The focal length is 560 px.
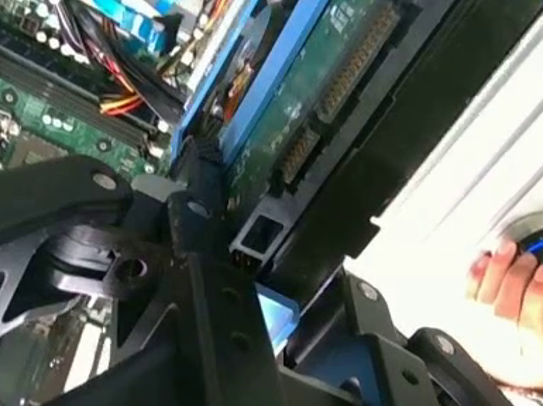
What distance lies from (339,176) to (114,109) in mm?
249

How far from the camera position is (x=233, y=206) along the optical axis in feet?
0.44

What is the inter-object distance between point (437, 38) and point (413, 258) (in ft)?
1.37

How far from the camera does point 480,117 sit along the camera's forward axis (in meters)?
0.44

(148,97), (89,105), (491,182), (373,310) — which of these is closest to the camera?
(373,310)

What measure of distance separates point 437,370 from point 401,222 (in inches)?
14.92

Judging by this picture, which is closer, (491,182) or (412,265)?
(491,182)

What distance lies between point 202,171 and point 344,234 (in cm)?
4.2

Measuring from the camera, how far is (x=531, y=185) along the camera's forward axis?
0.47 meters

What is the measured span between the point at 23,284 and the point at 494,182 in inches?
17.23

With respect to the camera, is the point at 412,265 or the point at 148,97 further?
the point at 412,265

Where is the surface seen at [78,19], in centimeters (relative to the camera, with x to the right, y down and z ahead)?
(-11.2, -10.7, 31.9)

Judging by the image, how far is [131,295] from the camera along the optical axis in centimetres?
10.6

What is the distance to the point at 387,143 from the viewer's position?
114 mm

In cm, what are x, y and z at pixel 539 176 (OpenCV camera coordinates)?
(21.4, -2.0, 47.2)

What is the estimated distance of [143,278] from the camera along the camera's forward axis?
107mm

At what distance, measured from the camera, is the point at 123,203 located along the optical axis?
10.8 centimetres

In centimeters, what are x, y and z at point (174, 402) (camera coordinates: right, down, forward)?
(-1.3, 2.7, 7.2)

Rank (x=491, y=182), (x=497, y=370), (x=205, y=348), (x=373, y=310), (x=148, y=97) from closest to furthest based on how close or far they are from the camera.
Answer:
(x=205, y=348) < (x=373, y=310) < (x=148, y=97) < (x=491, y=182) < (x=497, y=370)

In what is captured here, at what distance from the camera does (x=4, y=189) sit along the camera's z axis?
8.9 centimetres

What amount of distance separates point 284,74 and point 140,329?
7.0cm

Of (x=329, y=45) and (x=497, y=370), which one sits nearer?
(x=329, y=45)

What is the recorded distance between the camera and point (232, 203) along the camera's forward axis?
13.5cm
